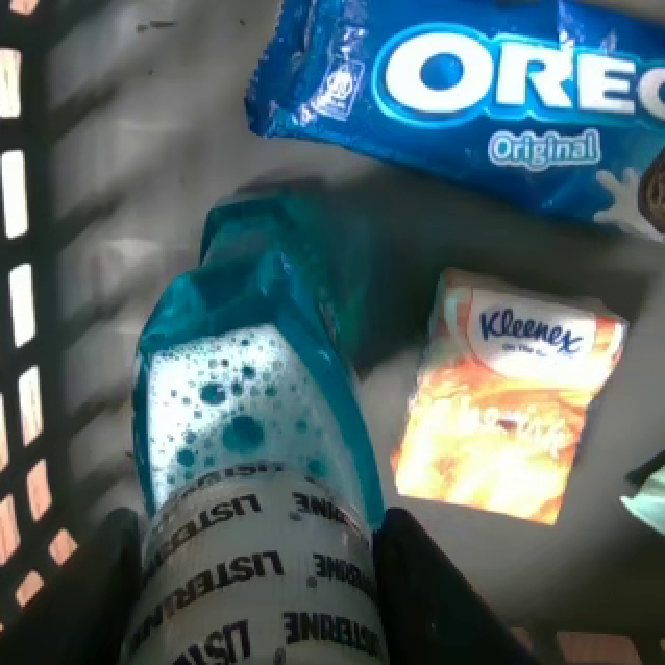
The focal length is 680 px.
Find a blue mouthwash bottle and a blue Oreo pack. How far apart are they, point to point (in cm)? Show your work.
Blue mouthwash bottle: at (247, 384), depth ≈ 10.4 cm
Blue Oreo pack: at (584, 113), depth ≈ 18.7 cm
Difference across the image ≈ 11.5 cm
Depth difference = 18.7 − 10.4 = 8.3 cm
Distance = √(difference across the image² + depth difference²) = √(11.5² + 8.3²) = 14.2 cm
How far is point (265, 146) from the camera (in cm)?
21.8
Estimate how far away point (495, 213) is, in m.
0.216
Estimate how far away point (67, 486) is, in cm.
25.1
